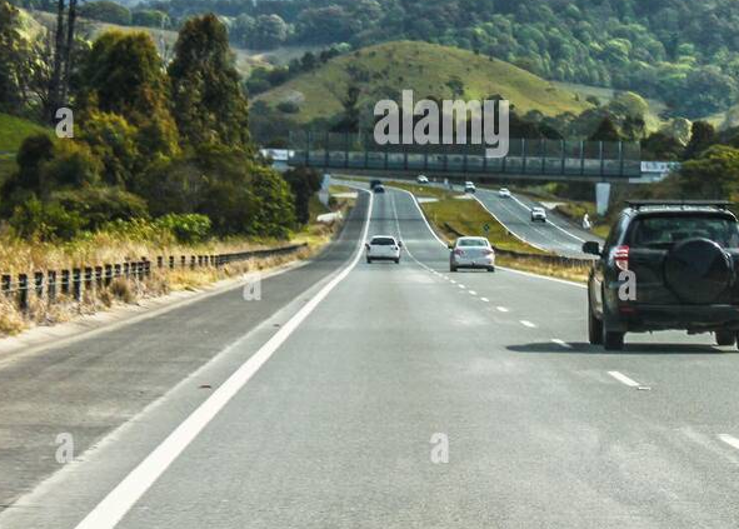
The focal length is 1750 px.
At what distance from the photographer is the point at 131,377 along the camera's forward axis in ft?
62.2

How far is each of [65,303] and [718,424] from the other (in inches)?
709

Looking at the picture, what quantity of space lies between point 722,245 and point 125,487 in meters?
13.7

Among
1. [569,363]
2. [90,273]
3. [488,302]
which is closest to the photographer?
[569,363]

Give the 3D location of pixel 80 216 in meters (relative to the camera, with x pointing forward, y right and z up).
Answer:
(71.84, -11.74, 1.95)

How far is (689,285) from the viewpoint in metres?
22.3

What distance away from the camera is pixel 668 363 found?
69.1 ft

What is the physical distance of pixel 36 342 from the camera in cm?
2436

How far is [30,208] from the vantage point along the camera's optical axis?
69262 mm

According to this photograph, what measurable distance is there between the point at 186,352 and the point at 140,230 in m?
40.7

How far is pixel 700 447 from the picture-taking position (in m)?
12.8

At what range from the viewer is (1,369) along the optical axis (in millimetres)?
19744

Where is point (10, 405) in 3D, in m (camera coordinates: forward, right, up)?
(15.73, -3.17, -1.25)

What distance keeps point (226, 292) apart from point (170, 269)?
2.87 meters

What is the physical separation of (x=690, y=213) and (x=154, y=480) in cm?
1360

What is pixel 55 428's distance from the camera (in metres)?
14.1

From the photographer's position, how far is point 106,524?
9460mm

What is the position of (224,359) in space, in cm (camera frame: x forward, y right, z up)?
(2168, -178, -116)

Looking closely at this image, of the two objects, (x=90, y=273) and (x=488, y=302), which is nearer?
(x=90, y=273)

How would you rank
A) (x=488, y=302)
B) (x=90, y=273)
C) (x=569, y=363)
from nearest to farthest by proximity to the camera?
(x=569, y=363) < (x=90, y=273) < (x=488, y=302)

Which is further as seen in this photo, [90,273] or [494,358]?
[90,273]

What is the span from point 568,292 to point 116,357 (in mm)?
27711
